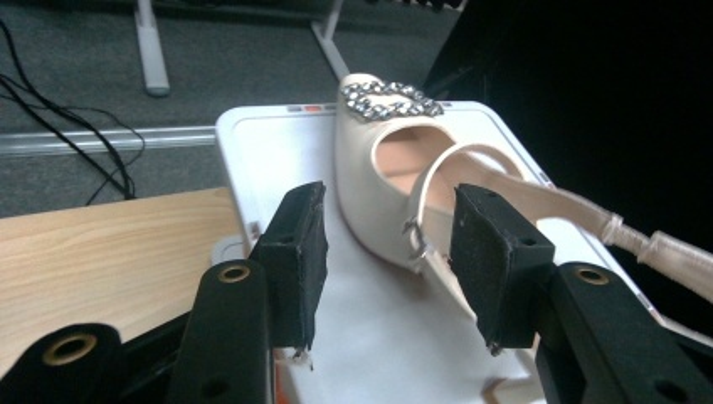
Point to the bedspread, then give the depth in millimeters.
not found

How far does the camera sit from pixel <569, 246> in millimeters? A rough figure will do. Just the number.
263

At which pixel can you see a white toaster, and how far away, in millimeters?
not in view

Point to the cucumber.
cucumber not found

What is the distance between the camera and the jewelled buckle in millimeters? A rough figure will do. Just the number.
211

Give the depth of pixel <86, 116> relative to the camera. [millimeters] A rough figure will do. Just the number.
1112

